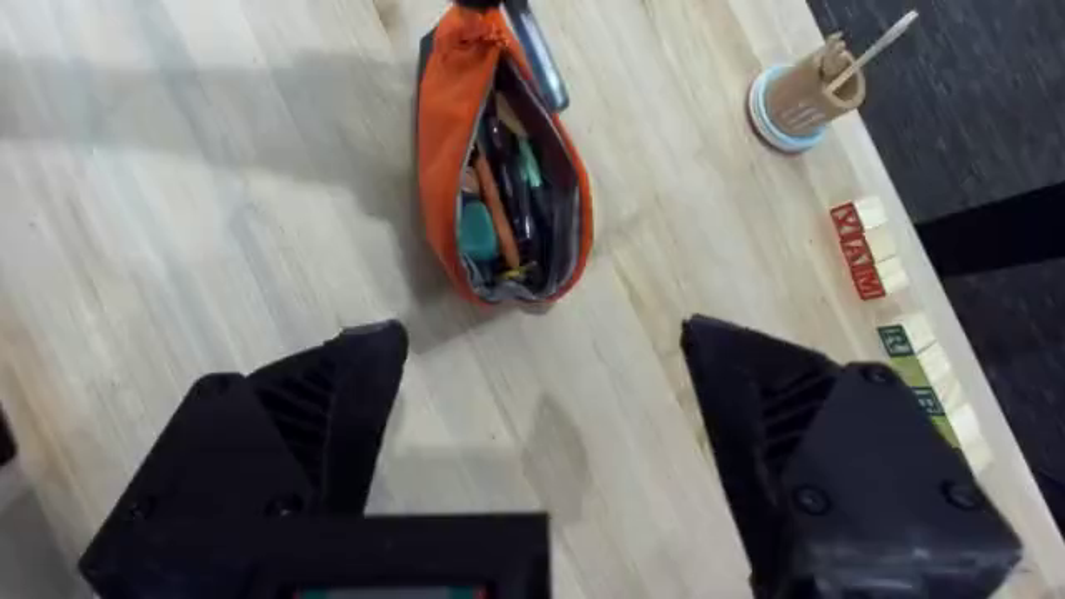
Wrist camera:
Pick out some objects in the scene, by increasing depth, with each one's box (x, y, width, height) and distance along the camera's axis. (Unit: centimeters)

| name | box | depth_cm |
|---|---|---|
| orange pen | [474, 143, 47, 127] | 42.4 |
| teal eraser | [458, 201, 41, 60] | 42.7 |
| orange pencil case | [416, 5, 176, 299] | 44.1 |
| light blue coaster | [747, 65, 78, 88] | 54.5 |
| wooden letter block | [877, 324, 38, 34] | 55.3 |
| wooden letter block | [850, 265, 37, 35] | 55.4 |
| wooden letter block | [840, 233, 35, 37] | 55.5 |
| wooden letter block | [830, 203, 32, 35] | 55.7 |

